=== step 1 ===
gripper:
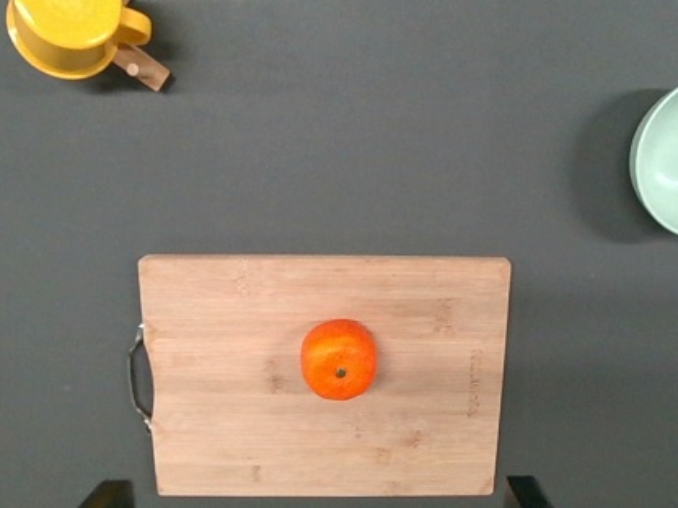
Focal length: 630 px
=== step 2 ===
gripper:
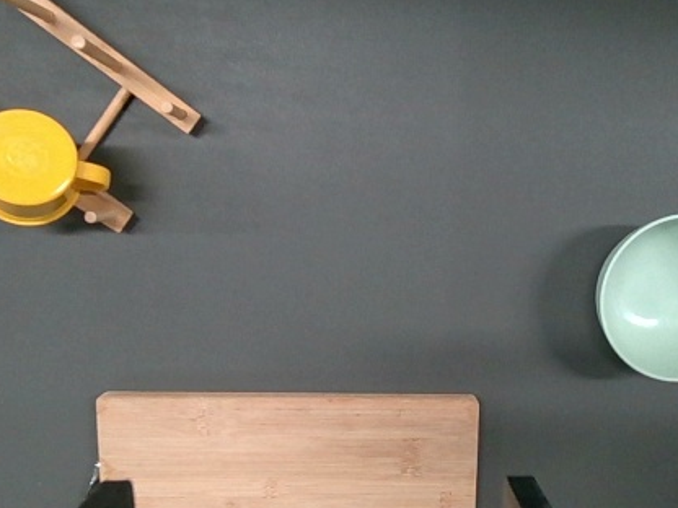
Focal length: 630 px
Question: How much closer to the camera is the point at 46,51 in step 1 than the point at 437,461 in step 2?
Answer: 0.097 metres

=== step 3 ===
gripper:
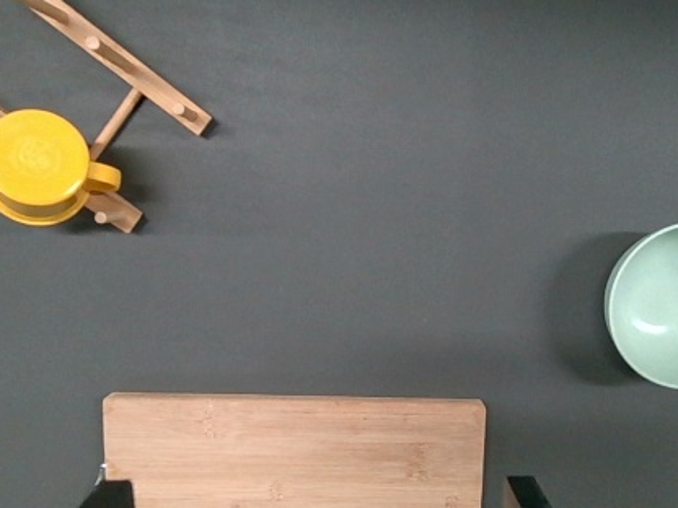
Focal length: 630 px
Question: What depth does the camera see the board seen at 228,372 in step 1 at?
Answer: 0.586 metres

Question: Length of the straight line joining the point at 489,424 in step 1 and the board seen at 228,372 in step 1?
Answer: 0.252 metres

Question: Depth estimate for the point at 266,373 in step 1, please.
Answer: 0.586 metres

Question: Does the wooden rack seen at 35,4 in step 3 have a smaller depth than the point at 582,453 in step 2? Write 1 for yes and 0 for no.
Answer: 1

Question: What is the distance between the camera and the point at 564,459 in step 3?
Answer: 0.552 metres

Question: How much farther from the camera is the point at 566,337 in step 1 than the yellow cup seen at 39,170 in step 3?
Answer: 0.149 metres

